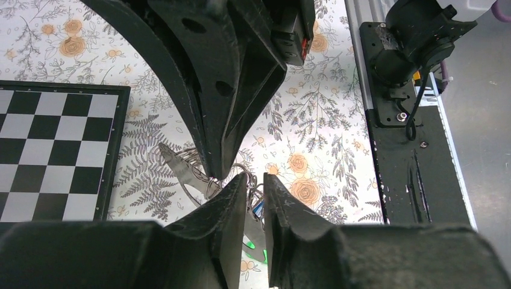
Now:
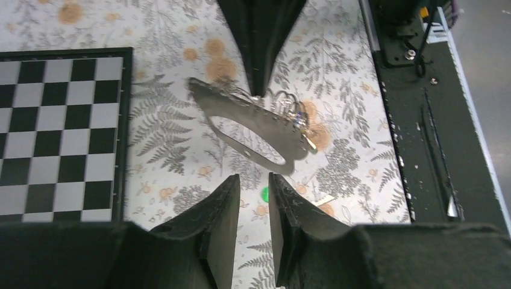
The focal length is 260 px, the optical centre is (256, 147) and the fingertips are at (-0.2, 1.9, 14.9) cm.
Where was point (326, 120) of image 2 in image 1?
[316, 175]
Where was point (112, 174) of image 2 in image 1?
[92, 215]
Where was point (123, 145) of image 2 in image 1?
[107, 186]
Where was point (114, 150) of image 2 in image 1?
[97, 191]
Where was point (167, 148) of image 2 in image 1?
[152, 191]
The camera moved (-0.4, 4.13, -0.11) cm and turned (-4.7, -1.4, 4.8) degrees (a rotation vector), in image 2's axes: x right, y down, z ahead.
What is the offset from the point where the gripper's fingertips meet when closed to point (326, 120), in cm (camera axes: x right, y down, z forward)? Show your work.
Match in image 1: (316, 175)
Lens distortion: small
With the camera's turn undone = (316, 175) rotated by (4.7, 1.4, -4.8) degrees = (324, 148)
Parallax in y = 148 - 120 = 28 px
Pixels from centre = 148 - 147 = 1 px
Depth = (focal length * move down - pixels from centre * move ahead) / parallax = (260 * 4.13 - 1 * (-0.11)) / 28 = (1073.8 - (-0.11)) / 28 = 1073.91 / 28 = 38.4 cm
Right of the camera = (x - centre x) * depth / focal length = (326 - 256) * 38.4 / 260 = 10.3 cm
Down from the camera = (y - centre y) * depth / focal length = (120 - 147) * 38.4 / 260 = -4.0 cm
Offset = (right, down, depth) - fingertips = (10.3, -4.0, 38.4) - (-0.2, 1.9, 14.9) = (10.5, -5.9, 23.5) cm
Is that point where the fingertips would close? no
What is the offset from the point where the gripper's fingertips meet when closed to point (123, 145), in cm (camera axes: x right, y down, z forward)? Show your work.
Match in image 1: (107, 186)
Lens distortion: small
With the camera's turn undone = (107, 186) rotated by (4.7, 1.4, -4.8) degrees = (120, 176)
Parallax in y = 176 - 145 = 31 px
Pixels from centre = 176 - 147 = 29 px
Depth = (focal length * move down - pixels from centre * move ahead) / parallax = (260 * 4.13 - 29 * (-0.11)) / 31 = (1073.8 - (-3.19)) / 31 = 1076.99 / 31 = 34.7 cm
Right of the camera ~ -18.0 cm
Down from the camera ~ -0.2 cm
Offset = (right, down, depth) - fingertips = (-18.0, -0.2, 34.7) - (-0.2, 1.9, 14.9) = (-17.8, -2.1, 19.8) cm
Is that point where the fingertips would close? no
